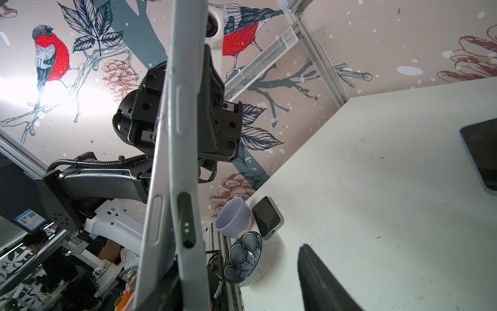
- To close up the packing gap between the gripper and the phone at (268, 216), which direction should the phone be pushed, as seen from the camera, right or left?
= left
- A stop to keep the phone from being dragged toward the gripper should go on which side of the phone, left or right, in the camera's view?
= left
